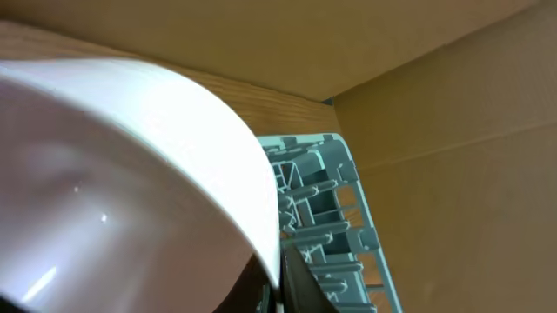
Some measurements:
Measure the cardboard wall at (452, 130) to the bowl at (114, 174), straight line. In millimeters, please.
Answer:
Roughly 561 millimeters.
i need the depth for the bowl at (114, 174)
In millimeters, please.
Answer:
Roughly 131 millimeters.
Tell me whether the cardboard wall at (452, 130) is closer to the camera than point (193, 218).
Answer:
No.
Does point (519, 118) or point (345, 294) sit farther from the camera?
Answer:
Point (519, 118).
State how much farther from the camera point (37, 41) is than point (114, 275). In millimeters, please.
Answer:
Roughly 98 millimeters.
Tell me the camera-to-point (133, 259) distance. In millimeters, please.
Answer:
Roughly 135 millimeters.
